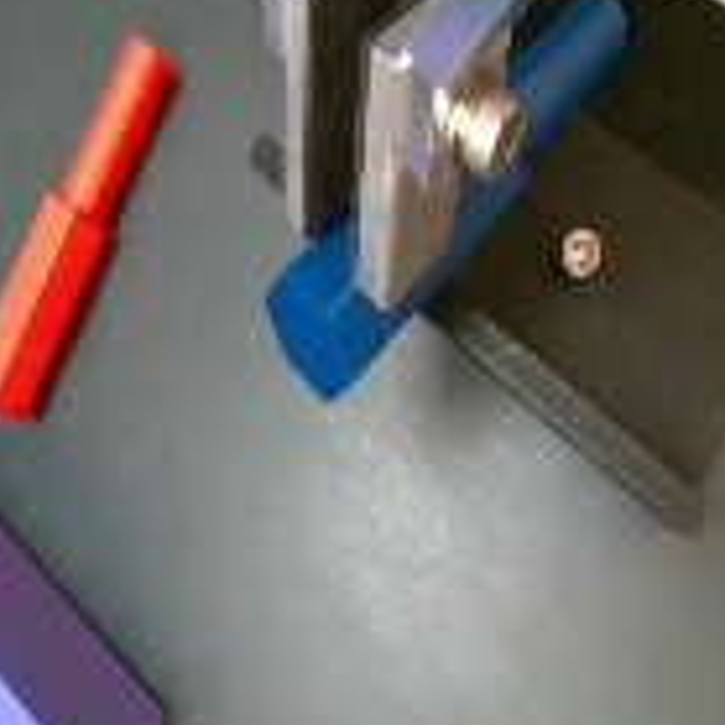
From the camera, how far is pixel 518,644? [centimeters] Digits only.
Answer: 22.1
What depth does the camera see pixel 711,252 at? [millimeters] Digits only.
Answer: 211
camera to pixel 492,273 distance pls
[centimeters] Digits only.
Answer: 22.5
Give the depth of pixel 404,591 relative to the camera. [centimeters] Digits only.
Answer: 23.1
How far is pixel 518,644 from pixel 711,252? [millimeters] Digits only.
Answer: 91
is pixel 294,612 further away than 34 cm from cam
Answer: No
